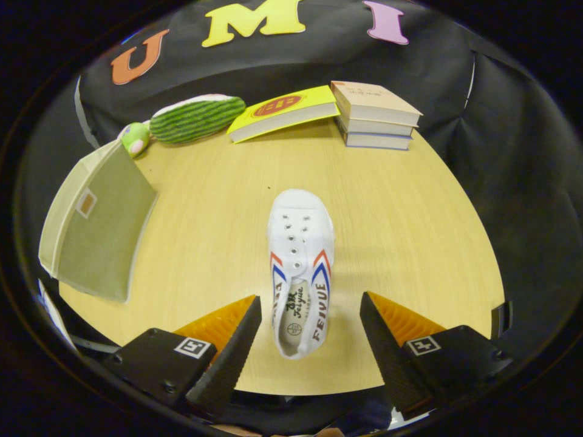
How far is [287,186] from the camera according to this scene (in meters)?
0.348

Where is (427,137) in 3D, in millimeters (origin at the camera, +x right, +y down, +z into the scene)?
(615, -437, 659)

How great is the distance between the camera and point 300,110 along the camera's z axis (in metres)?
0.366

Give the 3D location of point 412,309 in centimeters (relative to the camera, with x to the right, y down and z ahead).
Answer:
(15.7, 14.0, 19.4)

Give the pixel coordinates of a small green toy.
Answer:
(135,137)

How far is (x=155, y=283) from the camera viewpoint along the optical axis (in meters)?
0.243

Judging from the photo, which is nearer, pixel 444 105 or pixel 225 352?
pixel 225 352

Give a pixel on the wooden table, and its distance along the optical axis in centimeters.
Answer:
(401, 224), 28.4 centimeters

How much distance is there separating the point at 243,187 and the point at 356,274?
25.7 centimetres

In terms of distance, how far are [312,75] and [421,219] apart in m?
0.660

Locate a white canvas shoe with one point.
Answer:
(300, 267)

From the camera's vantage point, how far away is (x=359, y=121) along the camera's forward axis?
358 mm

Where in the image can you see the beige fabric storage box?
(97, 227)

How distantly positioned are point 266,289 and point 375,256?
0.155 meters

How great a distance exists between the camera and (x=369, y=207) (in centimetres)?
30.9

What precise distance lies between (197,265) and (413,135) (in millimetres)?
679

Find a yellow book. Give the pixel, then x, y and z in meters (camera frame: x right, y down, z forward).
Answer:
(282, 112), at (-0.025, -0.271, 0.377)

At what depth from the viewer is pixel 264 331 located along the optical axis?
201mm

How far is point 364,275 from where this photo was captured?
234 mm

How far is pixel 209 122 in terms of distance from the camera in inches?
17.06

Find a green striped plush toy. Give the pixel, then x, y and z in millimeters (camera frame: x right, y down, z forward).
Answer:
[197,117], at (-256, -304, 405)

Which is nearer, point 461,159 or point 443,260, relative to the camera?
point 443,260

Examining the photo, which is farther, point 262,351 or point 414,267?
point 414,267
